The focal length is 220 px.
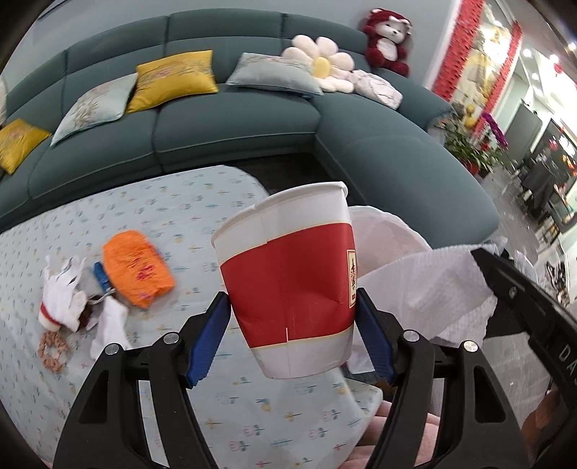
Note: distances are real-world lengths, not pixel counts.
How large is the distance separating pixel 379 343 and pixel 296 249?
5.3 cm

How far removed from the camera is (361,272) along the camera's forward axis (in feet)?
1.661

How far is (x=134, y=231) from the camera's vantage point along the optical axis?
0.291m

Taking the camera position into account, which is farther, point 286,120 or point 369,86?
point 369,86

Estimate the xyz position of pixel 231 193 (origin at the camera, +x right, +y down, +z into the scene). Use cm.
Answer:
(-11.0, -7.8, 40.7)

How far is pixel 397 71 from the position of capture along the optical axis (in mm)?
1230

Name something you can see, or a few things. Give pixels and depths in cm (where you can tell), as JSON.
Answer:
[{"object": "white scrap", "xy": [110, 325], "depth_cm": 19.8}, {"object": "cup", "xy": [289, 289], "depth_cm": 9.6}, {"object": "ring-shaped scrunchie", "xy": [53, 352]}, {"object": "orange bag", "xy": [135, 272], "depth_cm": 25.2}]

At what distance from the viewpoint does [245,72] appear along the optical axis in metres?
0.795

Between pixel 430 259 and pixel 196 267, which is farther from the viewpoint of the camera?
pixel 196 267

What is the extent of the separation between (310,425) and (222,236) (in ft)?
0.825

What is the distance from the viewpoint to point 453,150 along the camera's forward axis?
1.303 m

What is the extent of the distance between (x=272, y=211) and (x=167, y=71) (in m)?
1.093

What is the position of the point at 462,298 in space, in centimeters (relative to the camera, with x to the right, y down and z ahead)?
(10.5, 3.9, 10.1)

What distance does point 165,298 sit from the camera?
0.875ft

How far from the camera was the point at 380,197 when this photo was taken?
0.633 m

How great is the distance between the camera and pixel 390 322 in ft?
0.267

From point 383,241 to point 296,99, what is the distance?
79.3 centimetres

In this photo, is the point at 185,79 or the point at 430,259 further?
the point at 185,79
